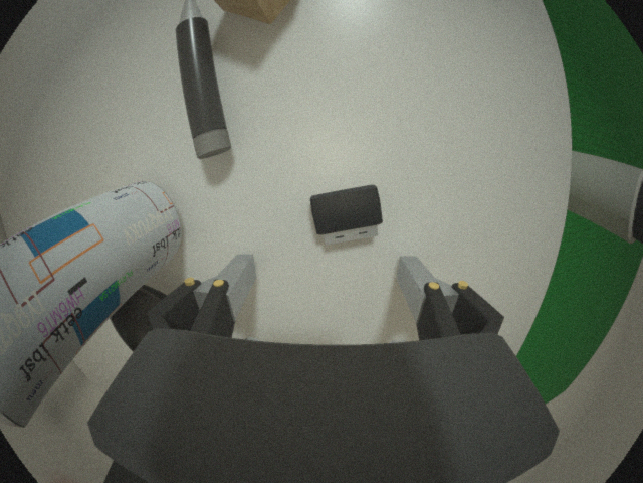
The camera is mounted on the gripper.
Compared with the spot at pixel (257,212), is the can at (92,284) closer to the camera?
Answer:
yes
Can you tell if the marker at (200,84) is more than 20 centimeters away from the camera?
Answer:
no
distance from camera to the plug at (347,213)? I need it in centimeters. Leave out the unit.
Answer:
10.3
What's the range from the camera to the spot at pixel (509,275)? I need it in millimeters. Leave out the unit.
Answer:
125
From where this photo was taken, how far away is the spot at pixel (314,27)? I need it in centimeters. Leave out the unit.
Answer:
7.6
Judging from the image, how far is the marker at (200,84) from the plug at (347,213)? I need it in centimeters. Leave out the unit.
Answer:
8.9
